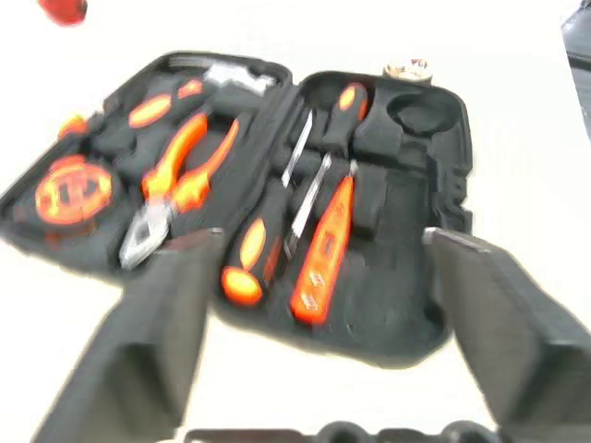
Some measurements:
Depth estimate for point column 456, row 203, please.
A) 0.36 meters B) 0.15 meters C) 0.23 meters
C)
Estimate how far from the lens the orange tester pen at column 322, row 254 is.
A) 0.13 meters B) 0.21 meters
B)
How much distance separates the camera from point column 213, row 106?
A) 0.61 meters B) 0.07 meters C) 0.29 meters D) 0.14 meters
C)
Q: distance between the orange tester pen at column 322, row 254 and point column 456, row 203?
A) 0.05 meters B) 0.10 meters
B)
